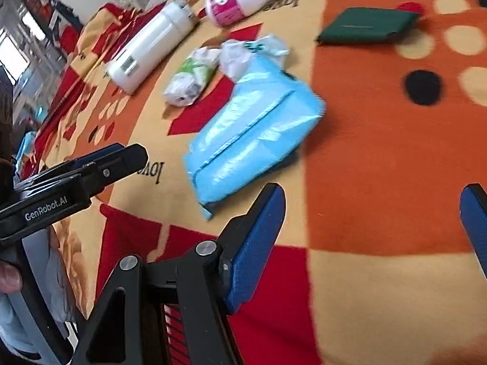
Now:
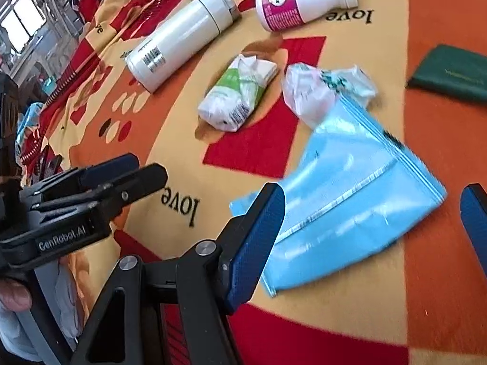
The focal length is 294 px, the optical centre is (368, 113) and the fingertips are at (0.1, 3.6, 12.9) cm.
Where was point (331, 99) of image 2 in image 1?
[252, 60]
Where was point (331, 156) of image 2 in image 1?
[244, 97]
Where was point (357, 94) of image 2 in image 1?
[273, 54]
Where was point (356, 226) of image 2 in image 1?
[260, 143]
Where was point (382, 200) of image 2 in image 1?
[279, 119]
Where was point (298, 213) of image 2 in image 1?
[217, 142]
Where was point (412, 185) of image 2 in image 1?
[303, 105]
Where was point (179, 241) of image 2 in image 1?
[148, 198]
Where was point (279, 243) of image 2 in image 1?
[206, 165]
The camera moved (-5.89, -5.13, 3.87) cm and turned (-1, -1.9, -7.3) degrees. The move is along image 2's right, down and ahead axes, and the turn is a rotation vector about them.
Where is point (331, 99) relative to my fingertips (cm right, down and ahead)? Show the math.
In image 1: (252, 60)
Lens distortion: too large to triangulate
Depth ~ 19.9 cm
Right of the camera = (x - centre x) * depth / focal length = (331 - 368) * 19.9 / 294 = -2.5 cm
Down from the camera = (y - centre y) * depth / focal length = (99 - 113) * 19.9 / 294 = -0.9 cm
Offset = (right, down, depth) - fingertips = (-2.5, -0.9, 19.9) - (0.1, 3.6, 12.9) = (-2.6, -4.5, 7.0) cm
If I closed now, would that point be between the fingertips? no
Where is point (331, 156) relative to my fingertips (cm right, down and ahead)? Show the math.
In image 1: (244, 97)
Lens distortion: small
With the camera's turn undone = (244, 97) rotated by (1, 1.9, 7.3) degrees = (258, 77)
Shift in y = 77 - 156 = -79 px
Pixels from centre = 77 - 113 = -36 px
Depth = (focal length * move down - pixels from centre * move ahead) / shift = (294 * (-5.13) - (-36) * 3.87) / (-79) = (-1508.22 - (-139.32)) / (-79) = -1368.9 / (-79) = 17.3 cm
Right of the camera = (x - centre x) * depth / focal length = (331 - 368) * 17.3 / 294 = -2.2 cm
Down from the camera = (y - centre y) * depth / focal length = (156 - 113) * 17.3 / 294 = 2.5 cm
Offset = (right, down, depth) - fingertips = (-2.2, 2.5, 17.3) - (0.1, 3.6, 12.9) = (-2.3, -1.1, 4.4) cm
If I closed now, would that point be between the fingertips? no
